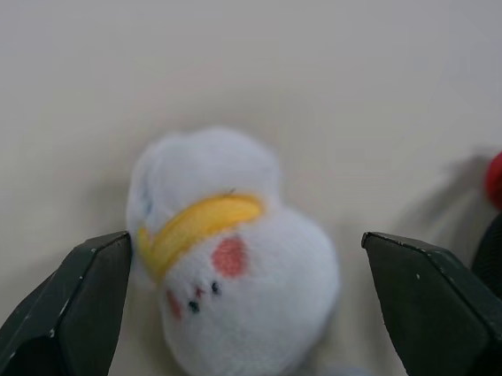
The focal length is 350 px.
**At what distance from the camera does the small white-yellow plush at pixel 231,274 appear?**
0.087m, roughly.

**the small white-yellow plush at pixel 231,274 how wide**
Looks like 0.043m.

